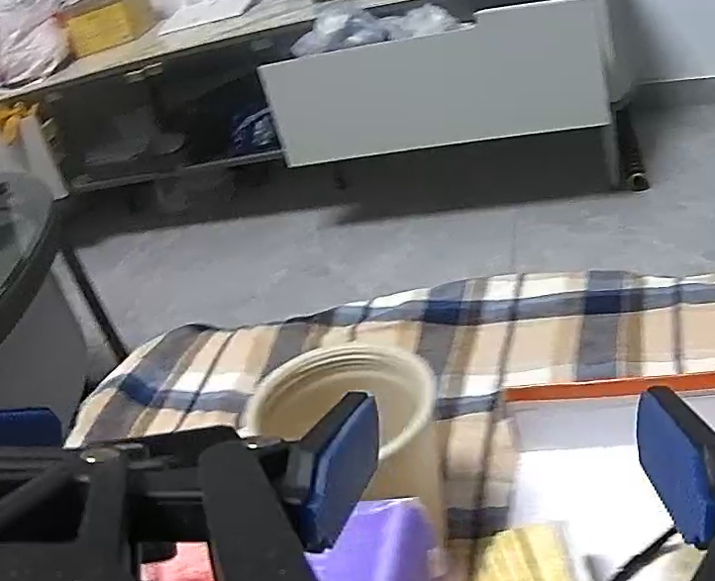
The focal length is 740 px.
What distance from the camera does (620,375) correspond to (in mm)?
439

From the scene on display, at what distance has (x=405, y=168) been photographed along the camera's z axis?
1.712m

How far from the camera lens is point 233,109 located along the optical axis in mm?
1581

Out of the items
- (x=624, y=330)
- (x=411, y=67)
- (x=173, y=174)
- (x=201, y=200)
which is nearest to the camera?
(x=624, y=330)

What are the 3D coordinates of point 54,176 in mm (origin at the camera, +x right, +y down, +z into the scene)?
(-727, -250, 1635)

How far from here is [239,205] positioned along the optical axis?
178.6 cm

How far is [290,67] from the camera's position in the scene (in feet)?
4.228

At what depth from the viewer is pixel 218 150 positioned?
160.1 centimetres

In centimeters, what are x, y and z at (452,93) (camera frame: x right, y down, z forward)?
(16.0, -34.3, 124.8)

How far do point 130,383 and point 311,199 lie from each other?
1.186 m

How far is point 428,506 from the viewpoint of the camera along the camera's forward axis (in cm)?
33.5

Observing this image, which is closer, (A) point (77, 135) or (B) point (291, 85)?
(B) point (291, 85)

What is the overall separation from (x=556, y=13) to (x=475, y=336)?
810 mm

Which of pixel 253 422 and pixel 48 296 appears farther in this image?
pixel 48 296

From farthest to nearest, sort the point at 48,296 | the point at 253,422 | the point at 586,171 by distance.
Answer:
the point at 586,171 → the point at 48,296 → the point at 253,422

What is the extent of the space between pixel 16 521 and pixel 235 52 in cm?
150.1

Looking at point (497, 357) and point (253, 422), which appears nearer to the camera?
point (253, 422)

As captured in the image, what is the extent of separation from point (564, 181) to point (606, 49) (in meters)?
0.368

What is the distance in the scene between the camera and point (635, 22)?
154.0cm

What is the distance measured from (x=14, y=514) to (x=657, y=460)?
0.319 feet

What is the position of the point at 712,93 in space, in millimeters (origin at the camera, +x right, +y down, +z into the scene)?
(842, -471, 1578)

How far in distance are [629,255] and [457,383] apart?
2.769 ft

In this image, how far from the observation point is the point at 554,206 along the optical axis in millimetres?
1415
